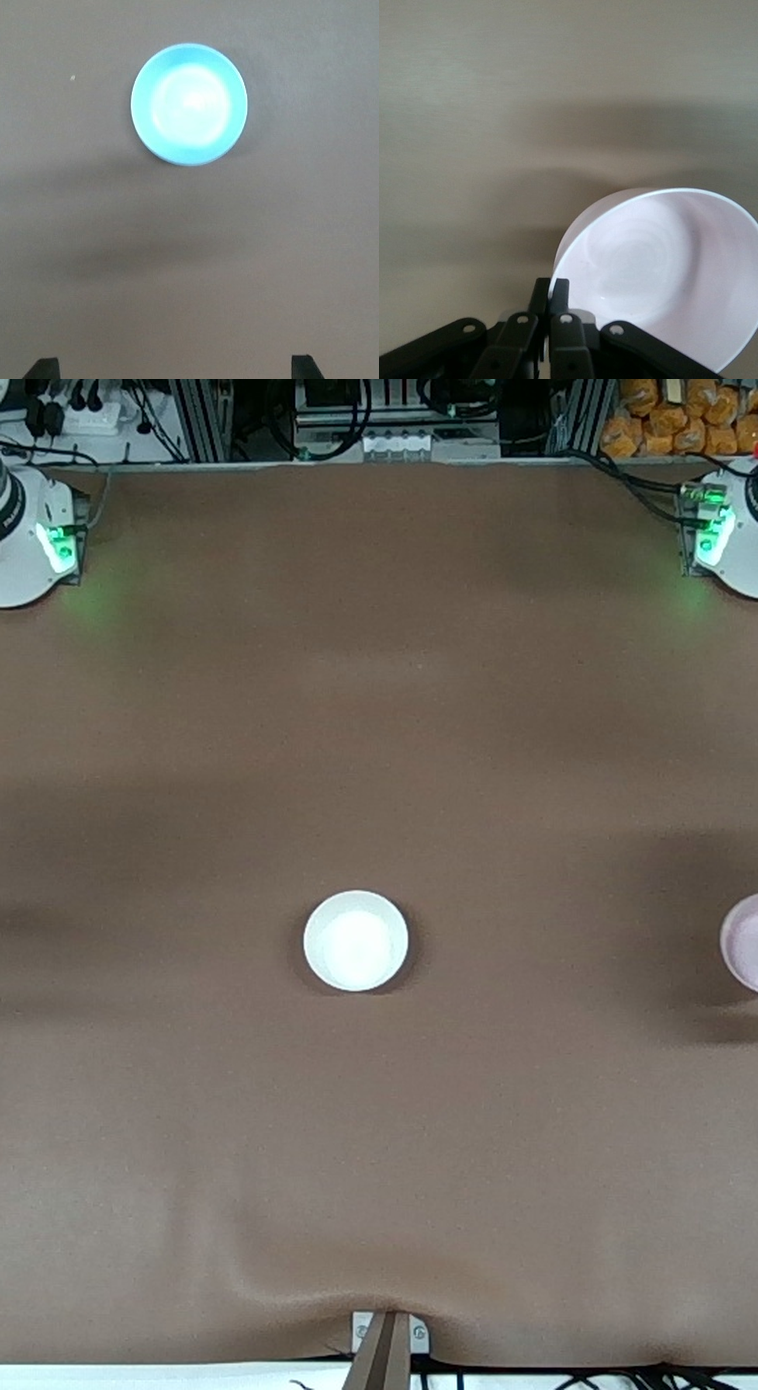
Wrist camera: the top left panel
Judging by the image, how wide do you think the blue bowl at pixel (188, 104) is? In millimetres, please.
127 millimetres
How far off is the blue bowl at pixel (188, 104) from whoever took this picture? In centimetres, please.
44.4 centimetres
